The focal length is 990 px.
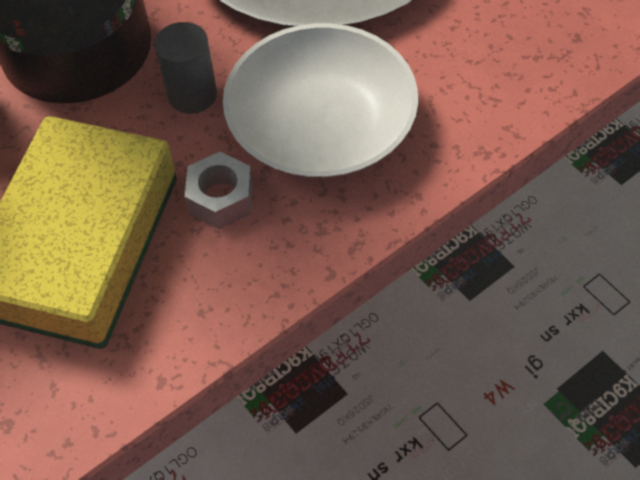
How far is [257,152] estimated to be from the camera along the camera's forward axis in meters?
0.503

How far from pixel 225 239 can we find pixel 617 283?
0.851 meters

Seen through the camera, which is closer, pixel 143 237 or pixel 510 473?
pixel 143 237

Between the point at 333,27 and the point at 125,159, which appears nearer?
the point at 125,159

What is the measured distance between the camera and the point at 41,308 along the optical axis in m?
0.450

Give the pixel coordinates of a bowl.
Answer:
[320,100]

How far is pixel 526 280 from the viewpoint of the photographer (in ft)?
4.090

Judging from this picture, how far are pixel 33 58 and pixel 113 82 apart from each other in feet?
0.155

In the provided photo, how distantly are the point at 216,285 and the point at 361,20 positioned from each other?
0.178 meters

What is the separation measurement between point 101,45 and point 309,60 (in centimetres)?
11.3

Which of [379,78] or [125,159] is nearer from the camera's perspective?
[125,159]

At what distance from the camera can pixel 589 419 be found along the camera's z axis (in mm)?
1150

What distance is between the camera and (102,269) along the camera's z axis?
0.459 m

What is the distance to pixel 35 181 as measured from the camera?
1.593 ft

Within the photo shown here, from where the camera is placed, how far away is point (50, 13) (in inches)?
19.40

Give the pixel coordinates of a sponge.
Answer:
[79,228]

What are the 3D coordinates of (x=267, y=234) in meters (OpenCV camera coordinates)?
(-0.027, -0.003, 0.505)

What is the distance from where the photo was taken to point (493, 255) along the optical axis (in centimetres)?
126.7

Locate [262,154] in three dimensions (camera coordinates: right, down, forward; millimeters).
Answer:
(-30, -44, 510)
